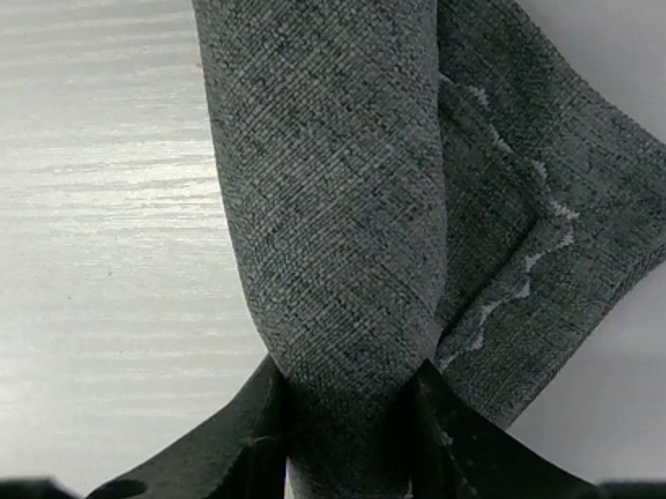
pixel column 468, row 5 or the napkin roll seen at column 328, row 215 farther away:
Pixel column 468, row 5
pixel column 177, row 38 or pixel column 257, row 459 farther away:
Pixel column 177, row 38
depth at pixel column 582, row 225:
15 cm
pixel column 177, row 38 / pixel column 632, row 415 distance:
15 cm
pixel column 632, row 415 z-depth:
17 cm
